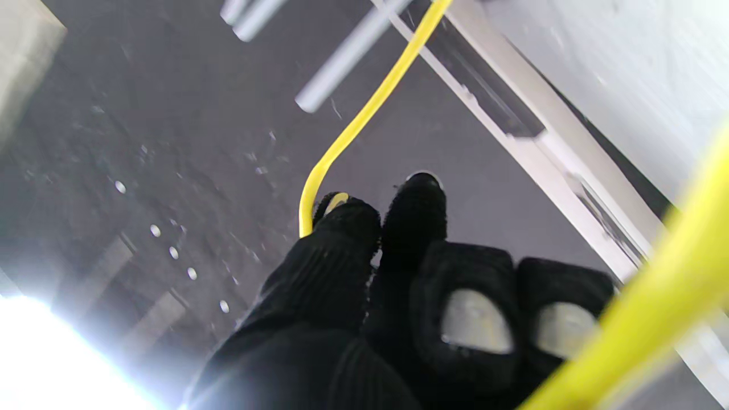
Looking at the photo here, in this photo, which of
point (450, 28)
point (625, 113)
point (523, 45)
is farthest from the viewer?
point (450, 28)

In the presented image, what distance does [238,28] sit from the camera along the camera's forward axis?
0.897ft

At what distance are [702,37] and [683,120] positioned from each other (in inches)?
4.13

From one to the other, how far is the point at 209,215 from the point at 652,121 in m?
0.655

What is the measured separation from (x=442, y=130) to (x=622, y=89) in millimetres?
229

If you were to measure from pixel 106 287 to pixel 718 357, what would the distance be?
1.208m

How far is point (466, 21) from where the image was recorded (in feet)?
1.451

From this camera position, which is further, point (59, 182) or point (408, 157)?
point (59, 182)

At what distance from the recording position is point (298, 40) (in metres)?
0.500

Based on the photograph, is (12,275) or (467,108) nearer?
(467,108)

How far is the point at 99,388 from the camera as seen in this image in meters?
0.750

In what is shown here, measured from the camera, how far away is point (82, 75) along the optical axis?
0.577 meters

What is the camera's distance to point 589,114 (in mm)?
392

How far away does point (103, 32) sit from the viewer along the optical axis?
1.813 feet

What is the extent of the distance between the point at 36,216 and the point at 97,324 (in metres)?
0.271

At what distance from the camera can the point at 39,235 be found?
0.677m

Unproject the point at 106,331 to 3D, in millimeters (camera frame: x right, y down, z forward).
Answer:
(-588, 285, 704)

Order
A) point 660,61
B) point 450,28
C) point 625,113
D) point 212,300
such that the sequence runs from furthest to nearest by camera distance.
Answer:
point 212,300, point 450,28, point 625,113, point 660,61

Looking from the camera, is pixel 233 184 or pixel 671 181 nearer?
pixel 671 181

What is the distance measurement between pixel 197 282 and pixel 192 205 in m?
0.161

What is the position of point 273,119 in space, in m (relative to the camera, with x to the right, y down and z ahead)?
(-0.154, -0.151, 0.534)

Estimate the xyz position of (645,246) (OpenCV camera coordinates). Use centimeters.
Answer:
(44.4, 6.2, 48.3)

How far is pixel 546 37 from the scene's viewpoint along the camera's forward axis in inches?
12.83
